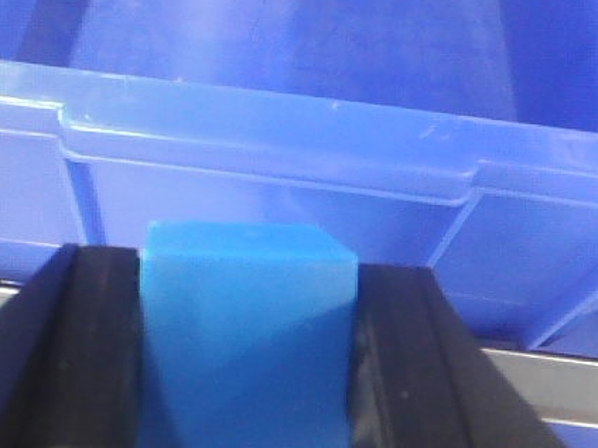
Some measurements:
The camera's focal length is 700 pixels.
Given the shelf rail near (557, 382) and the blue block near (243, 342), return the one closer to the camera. Between the shelf rail near (557, 382) and the blue block near (243, 342), the one more in the foreground is the blue block.
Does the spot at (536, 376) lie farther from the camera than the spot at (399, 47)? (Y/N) N
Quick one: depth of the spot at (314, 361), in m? The spot at (314, 361) is at a depth of 0.109 metres.
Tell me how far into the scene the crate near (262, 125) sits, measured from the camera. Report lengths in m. Relative to the camera, the crate near (262, 125) sits at a depth of 0.203 metres.
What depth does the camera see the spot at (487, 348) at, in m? In camera coordinates, the spot at (487, 348) has a depth of 0.333 metres.
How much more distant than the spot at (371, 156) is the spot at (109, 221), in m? The difference in camera distance, the spot at (109, 221) minus the spot at (371, 156), is 0.067 metres.
